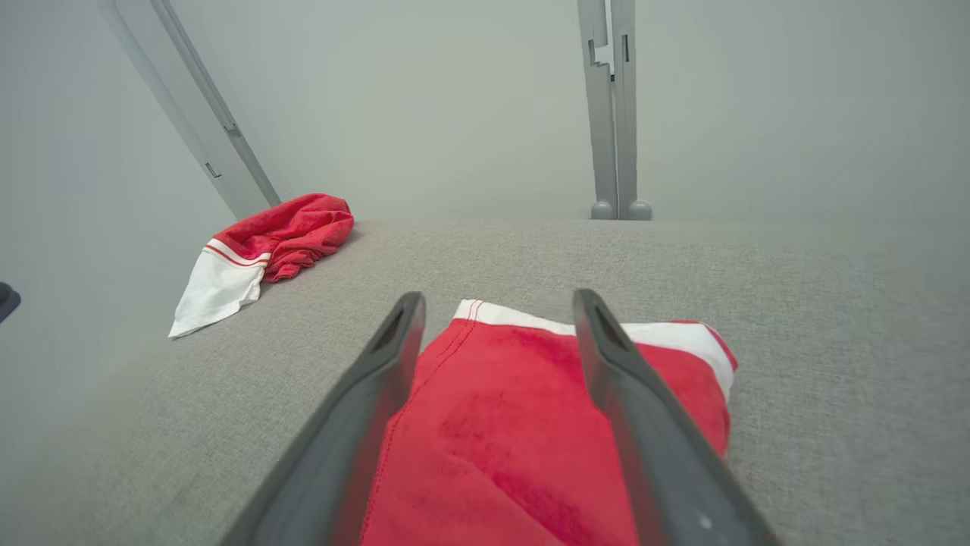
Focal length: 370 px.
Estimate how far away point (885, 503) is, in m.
0.144
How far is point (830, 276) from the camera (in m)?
0.252
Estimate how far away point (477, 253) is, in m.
0.390
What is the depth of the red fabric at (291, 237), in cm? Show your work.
Real size ≈ 13.9 cm
Endpoints: (245, 258), (349, 212)
Apparent size = √((349 − 245)² + (258 − 212)²) = 114 px
Depth = focal length × real size / apparent size = 370 × 13.9 / 114 = 45.1 cm
